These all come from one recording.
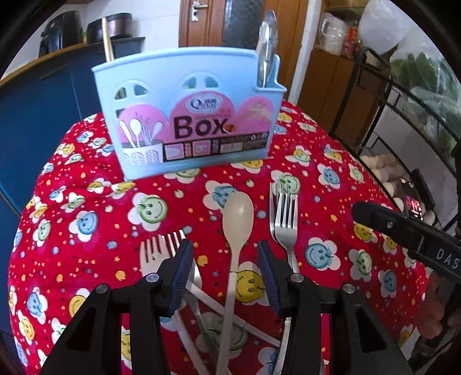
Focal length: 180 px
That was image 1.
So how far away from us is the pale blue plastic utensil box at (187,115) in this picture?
14.6cm
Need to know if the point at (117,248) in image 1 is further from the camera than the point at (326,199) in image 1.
no
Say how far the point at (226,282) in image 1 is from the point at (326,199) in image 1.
15.0cm
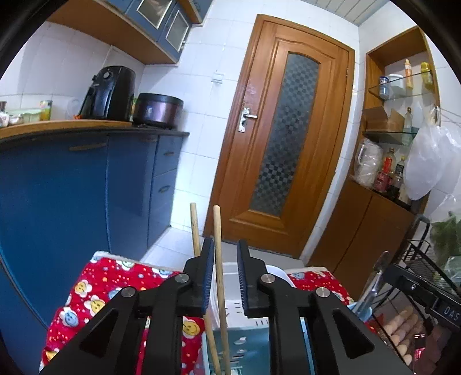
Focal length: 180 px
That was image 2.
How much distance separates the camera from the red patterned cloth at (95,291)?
20.3cm
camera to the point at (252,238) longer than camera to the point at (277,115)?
yes
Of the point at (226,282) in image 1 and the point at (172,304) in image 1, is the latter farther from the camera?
no
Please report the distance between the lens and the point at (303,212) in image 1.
17.7cm
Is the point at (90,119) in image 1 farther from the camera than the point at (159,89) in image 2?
no
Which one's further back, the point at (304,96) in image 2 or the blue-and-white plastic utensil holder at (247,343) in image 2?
the point at (304,96) in image 2
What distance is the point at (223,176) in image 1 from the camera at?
18.8cm
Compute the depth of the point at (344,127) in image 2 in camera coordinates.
106.2cm
